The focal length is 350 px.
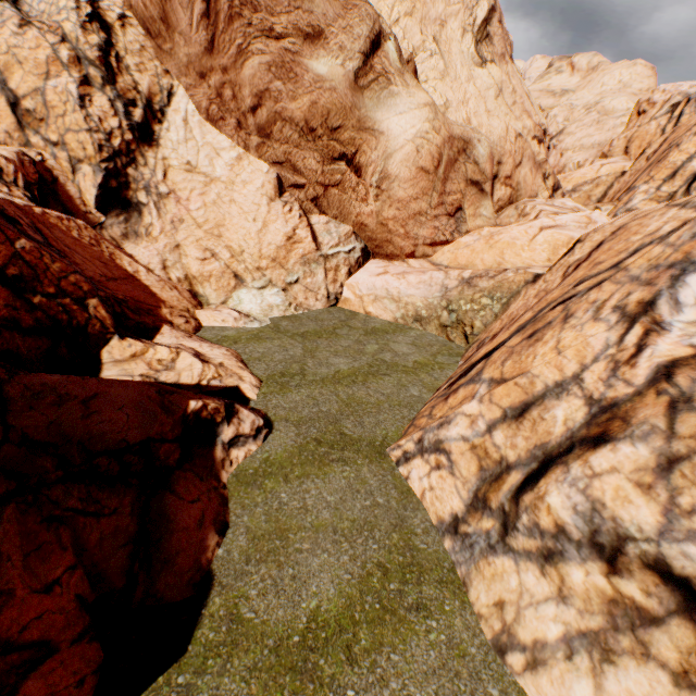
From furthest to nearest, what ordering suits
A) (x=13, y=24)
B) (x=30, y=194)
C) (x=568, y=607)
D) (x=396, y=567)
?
(x=13, y=24) > (x=30, y=194) > (x=396, y=567) > (x=568, y=607)

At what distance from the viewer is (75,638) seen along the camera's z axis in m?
4.18

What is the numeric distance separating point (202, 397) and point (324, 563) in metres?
4.08

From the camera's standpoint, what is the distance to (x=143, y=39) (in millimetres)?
14336

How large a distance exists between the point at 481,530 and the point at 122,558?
5.57 meters

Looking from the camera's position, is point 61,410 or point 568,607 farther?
point 61,410

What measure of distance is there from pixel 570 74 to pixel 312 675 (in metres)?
90.4

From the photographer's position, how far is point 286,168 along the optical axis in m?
16.0

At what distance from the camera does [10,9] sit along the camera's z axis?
40.3 feet

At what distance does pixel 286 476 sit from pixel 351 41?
17339 mm

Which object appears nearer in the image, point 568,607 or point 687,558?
point 687,558

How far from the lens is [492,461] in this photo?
20.0ft

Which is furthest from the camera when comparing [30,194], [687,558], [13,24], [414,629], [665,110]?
[665,110]

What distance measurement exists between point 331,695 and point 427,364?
926 centimetres

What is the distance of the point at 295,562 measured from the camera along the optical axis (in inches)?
219

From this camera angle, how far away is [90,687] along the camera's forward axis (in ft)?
12.9

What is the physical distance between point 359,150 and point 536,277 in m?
9.83

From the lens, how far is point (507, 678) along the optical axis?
15.3 feet

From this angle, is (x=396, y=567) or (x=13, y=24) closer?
(x=396, y=567)

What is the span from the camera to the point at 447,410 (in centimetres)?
781

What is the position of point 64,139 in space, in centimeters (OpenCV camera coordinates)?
(-1067, -785, 1311)

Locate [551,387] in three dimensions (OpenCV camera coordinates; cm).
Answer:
(337, 66, 575)

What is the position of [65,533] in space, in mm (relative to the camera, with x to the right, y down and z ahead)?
(-3972, 2610, 4898)
